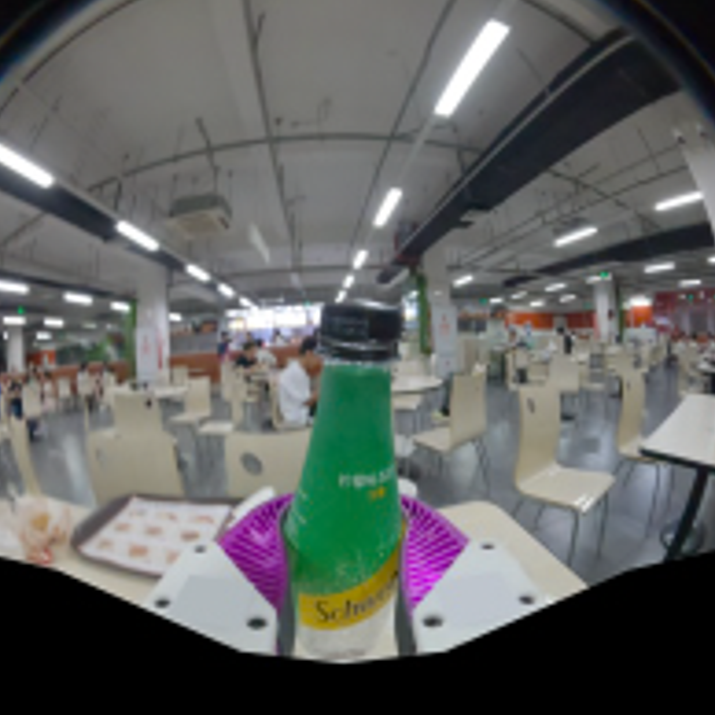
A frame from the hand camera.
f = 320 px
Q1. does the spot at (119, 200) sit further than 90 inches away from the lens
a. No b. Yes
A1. b. Yes

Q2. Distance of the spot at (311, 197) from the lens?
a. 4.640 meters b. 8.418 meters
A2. a. 4.640 meters

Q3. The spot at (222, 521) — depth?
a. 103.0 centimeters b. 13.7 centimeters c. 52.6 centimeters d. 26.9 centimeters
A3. c. 52.6 centimeters

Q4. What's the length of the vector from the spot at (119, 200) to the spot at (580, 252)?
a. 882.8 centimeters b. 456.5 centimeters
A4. a. 882.8 centimeters

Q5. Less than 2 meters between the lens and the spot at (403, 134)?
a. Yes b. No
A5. b. No

